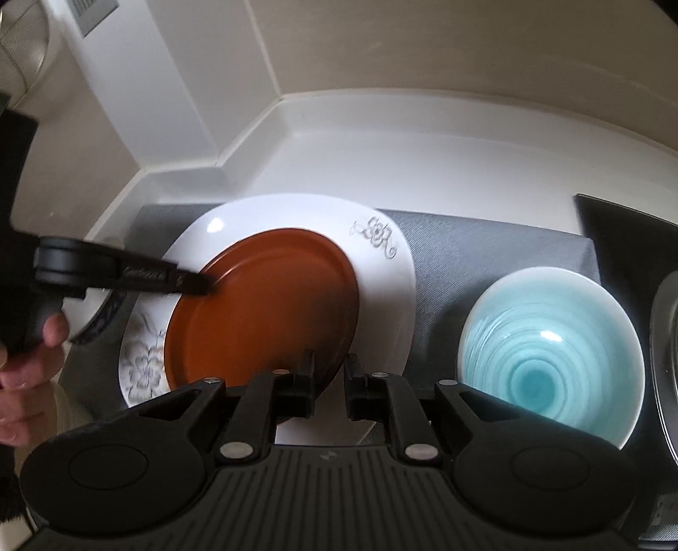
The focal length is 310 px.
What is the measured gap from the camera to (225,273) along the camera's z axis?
20.1cm

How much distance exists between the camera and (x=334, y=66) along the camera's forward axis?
29.9 centimetres

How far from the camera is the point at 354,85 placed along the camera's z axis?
313 mm

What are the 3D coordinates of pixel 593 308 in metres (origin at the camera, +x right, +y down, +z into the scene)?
(0.154, 0.014, 0.139)

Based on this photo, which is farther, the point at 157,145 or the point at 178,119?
the point at 157,145

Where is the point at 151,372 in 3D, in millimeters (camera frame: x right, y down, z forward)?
(-130, 63, 197)

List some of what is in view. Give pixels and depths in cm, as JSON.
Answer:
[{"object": "white tabletop", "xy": [424, 161], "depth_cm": 29.7}, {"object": "grey mat", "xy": [487, 246], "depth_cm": 21.8}]

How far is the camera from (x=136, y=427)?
0.057 meters

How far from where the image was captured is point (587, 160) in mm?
251

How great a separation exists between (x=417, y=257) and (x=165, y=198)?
304 mm

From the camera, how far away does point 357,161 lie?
0.318 m

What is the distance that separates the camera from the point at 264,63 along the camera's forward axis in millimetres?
306

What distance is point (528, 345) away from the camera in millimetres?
163

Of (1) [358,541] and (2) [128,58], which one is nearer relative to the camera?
(1) [358,541]

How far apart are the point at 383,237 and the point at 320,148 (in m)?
0.193

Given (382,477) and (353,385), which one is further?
(353,385)

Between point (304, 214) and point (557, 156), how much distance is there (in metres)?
0.288

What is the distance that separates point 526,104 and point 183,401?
0.376 meters
